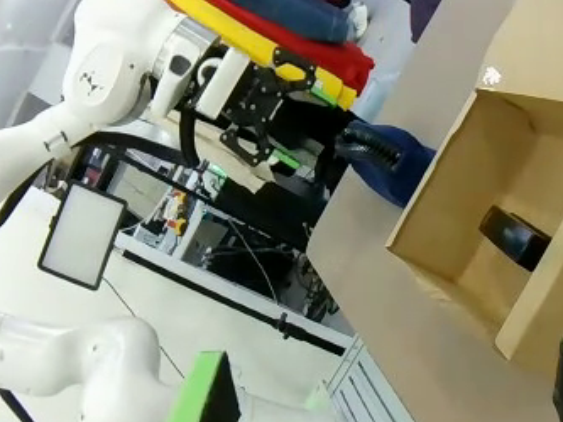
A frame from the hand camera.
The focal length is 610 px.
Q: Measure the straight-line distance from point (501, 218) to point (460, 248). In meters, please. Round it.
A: 0.10 m.
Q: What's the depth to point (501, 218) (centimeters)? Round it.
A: 50 cm.
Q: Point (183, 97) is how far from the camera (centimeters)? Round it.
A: 70 cm.
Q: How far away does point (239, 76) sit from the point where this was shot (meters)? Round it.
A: 0.65 m.
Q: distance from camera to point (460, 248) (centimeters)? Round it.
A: 59 cm.
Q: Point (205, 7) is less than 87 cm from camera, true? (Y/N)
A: N.
